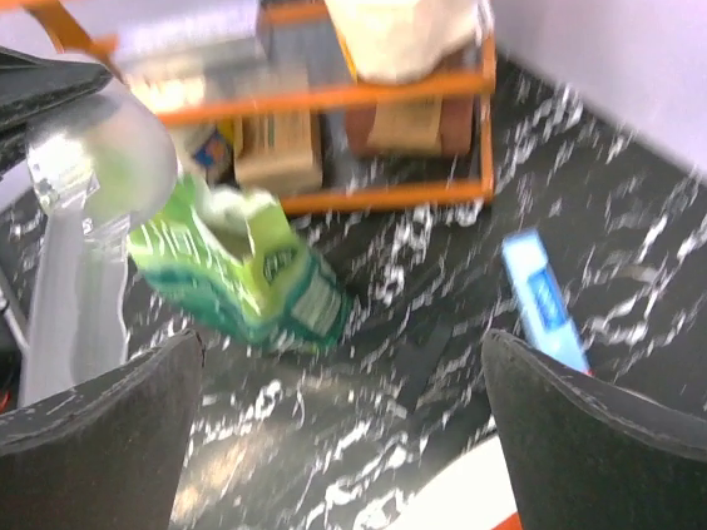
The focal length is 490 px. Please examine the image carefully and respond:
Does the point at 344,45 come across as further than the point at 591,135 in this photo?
No

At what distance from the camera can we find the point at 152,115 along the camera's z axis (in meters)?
0.20

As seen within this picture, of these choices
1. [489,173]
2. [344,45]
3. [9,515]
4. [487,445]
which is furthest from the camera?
[489,173]

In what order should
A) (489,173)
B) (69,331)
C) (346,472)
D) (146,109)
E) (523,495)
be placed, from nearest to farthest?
(523,495) → (69,331) → (146,109) → (346,472) → (489,173)

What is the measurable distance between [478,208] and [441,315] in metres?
0.14

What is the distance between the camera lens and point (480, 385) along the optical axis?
1.663 ft

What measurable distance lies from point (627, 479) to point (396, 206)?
540 millimetres

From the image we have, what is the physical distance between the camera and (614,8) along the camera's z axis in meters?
0.48

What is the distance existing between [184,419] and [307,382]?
1.412ft

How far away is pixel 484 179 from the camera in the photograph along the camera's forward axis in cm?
55.0

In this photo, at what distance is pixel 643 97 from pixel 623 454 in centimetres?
56.6

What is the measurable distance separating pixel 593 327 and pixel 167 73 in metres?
0.55

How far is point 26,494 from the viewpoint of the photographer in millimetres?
66

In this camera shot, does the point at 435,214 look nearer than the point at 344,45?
No

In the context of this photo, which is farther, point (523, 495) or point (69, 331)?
point (69, 331)

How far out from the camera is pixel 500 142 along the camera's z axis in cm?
61.0

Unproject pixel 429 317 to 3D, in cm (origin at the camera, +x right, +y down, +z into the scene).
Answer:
(8.5, 5.9, 54.7)

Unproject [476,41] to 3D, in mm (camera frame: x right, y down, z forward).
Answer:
(114, -205, 455)

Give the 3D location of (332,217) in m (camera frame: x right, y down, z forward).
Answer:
(-0.026, -0.060, 0.624)

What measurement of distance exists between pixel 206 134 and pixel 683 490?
1.995ft

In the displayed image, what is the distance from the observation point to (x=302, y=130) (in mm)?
595

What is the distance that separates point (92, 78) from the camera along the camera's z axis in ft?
0.61

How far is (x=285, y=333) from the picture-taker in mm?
475
